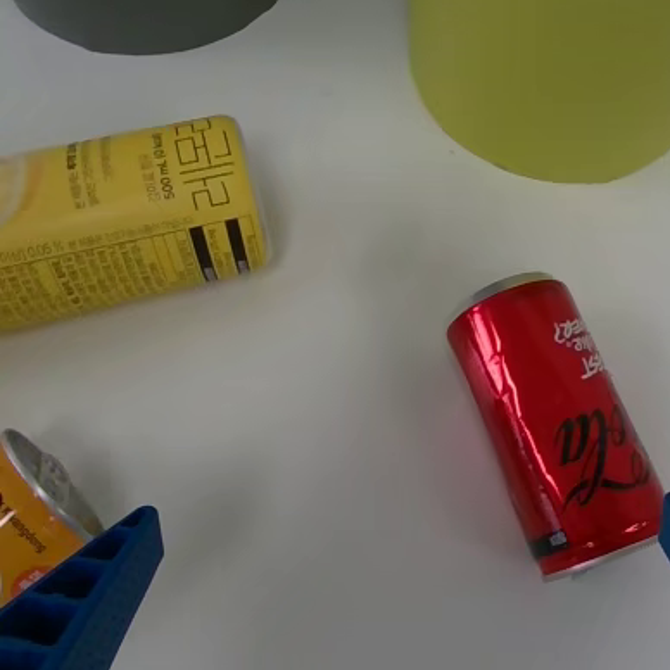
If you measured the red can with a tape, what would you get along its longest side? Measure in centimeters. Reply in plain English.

In the real world, the longest dimension of the red can is about 10.2cm.

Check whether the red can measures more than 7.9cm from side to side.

No

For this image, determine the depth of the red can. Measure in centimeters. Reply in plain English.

The red can has a depth from the camera of 23.2cm.

